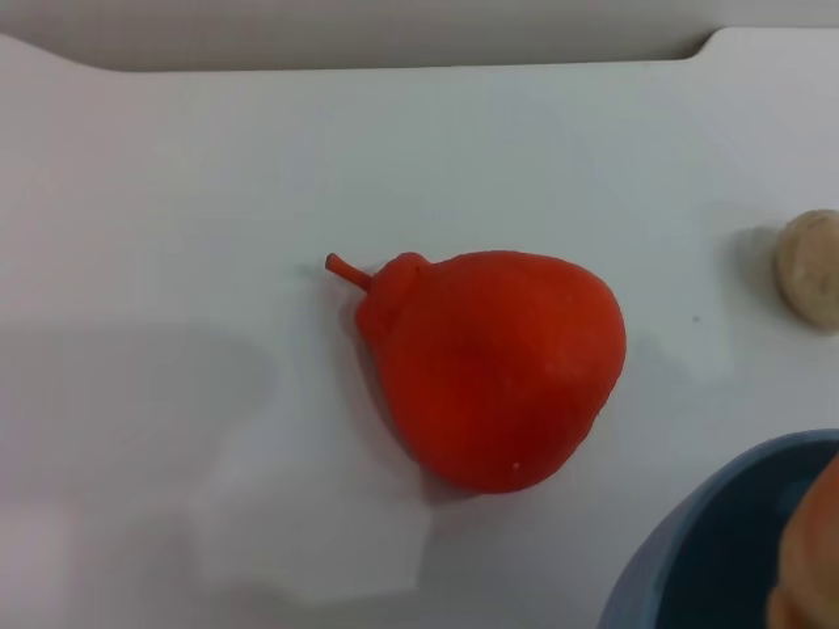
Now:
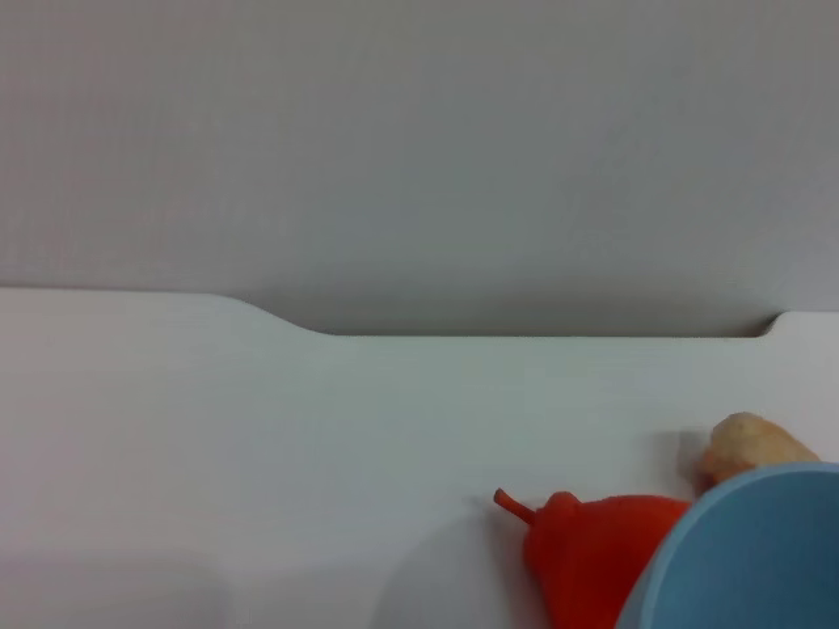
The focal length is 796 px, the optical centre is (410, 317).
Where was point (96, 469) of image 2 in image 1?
out of view
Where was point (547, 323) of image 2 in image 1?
[425, 49]
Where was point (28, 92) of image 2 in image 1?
out of view
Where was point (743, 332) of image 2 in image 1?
[673, 53]
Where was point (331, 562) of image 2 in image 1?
[106, 350]
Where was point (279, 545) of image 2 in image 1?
[35, 334]
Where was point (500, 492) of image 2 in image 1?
[332, 256]
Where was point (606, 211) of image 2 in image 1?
out of view
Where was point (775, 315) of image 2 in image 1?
[711, 31]
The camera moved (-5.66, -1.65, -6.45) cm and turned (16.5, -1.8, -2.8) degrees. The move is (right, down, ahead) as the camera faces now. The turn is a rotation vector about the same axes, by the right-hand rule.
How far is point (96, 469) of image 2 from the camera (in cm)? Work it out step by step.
Same point in image 1: out of view, so can't triangulate
Depth by eye ≈ 28.7 cm
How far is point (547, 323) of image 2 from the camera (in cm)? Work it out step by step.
Same point in image 1: (425, 49)
Lens distortion: small
Corrected for the turn = (425, 49) rotated by (-16.5, 1.8, 2.8) degrees = (456, 289)
Disparity in x = 456 − 547 = -91 px
Pixels from centre = 456 − 410 = 46 px
Depth = (focal length × move right − pixels from centre × move ahead) / disparity = (796 × (-5.66) − 46 × (-6.45)) / (-91) = (-4505.36 − (-296.7)) / (-91) = -4208.66 / (-91) = 46.2 cm
